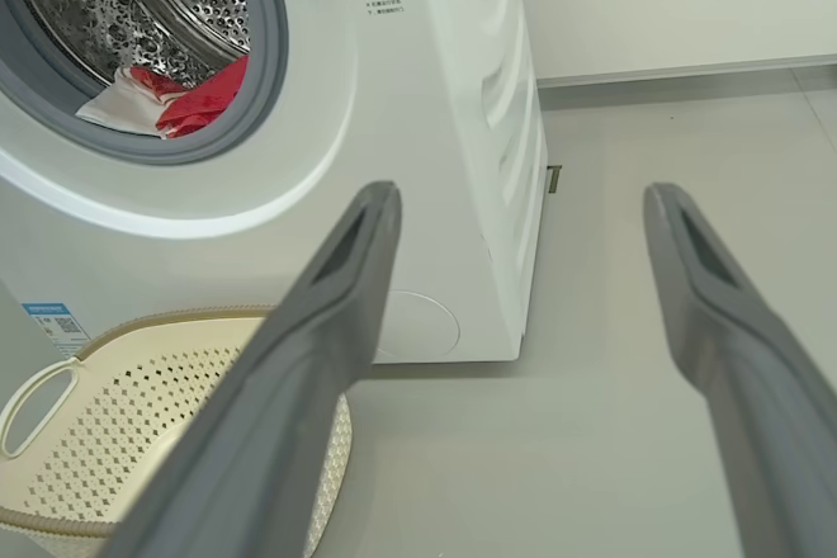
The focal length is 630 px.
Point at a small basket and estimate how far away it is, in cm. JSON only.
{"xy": [55, 488], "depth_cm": 57.0}
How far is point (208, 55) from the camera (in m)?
0.80
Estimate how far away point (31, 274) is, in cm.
70.6
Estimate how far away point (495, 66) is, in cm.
67.6
